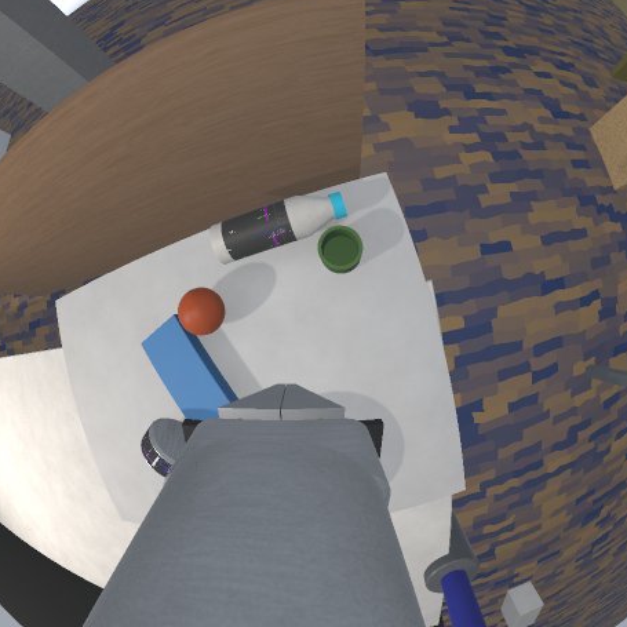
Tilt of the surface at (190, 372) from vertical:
90°
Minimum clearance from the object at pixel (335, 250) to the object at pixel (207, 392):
18.2 cm
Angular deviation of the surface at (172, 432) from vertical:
0°
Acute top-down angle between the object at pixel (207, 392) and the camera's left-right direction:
54°
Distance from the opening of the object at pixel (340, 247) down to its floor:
2.9 cm
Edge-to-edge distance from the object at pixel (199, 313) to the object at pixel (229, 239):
3.3 cm
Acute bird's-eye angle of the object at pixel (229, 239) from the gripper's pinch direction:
14°
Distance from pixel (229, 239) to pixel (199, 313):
8.7 cm
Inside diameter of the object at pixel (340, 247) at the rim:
4.0 cm
